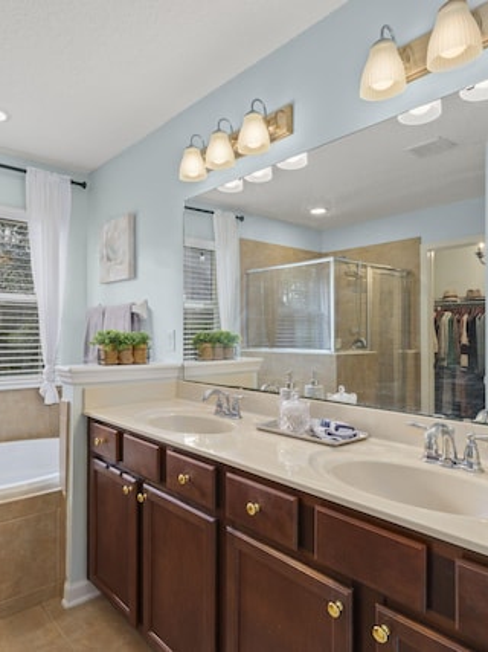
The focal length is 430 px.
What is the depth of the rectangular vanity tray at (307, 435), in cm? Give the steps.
Edge pixels: (267, 421), (366, 439)
True size ≈ 34.2 cm
Size in the image = sqrt((366 - 267)^2 + (439 - 421)^2) = 101 px
Distance = focal length * true size / size in the image = 430 * 34.2 / 101 = 145.6 cm
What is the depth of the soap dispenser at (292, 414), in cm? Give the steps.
Edge pixels: (292, 389), (292, 434)
True size ≈ 16.7 cm
Size in the image = 434 - 389 = 45 px
Distance = focal length * true size / size in the image = 430 * 16.7 / 45 = 159.6 cm
